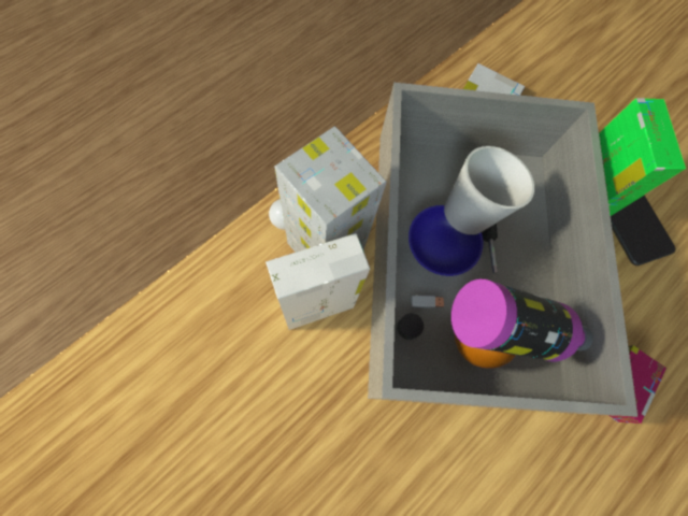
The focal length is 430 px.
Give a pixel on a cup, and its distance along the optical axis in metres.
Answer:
[493, 184], 0.574 metres

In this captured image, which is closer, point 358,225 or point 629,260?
point 358,225

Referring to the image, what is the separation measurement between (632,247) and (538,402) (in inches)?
12.93

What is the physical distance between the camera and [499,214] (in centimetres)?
51.4

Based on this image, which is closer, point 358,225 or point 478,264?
point 358,225

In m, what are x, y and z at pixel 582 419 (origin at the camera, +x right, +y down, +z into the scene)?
(0.302, 0.205, 0.549)

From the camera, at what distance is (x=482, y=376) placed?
555 millimetres

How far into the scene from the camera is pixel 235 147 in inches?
55.56

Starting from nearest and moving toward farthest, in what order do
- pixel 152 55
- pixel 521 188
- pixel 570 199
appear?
1. pixel 521 188
2. pixel 570 199
3. pixel 152 55

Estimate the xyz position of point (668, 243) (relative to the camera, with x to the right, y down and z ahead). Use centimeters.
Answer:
(46.9, -2.1, 62.7)

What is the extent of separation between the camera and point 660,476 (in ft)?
1.753

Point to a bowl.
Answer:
(443,244)

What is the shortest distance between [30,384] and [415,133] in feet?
1.949

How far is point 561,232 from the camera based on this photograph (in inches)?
23.26

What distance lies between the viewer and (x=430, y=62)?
5.158 feet

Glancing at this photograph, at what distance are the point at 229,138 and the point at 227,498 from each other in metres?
1.166

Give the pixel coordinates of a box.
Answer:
[639, 152]

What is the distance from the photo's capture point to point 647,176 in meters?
0.494

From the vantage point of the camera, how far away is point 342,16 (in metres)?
1.613

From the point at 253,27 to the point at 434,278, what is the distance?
138.1 centimetres
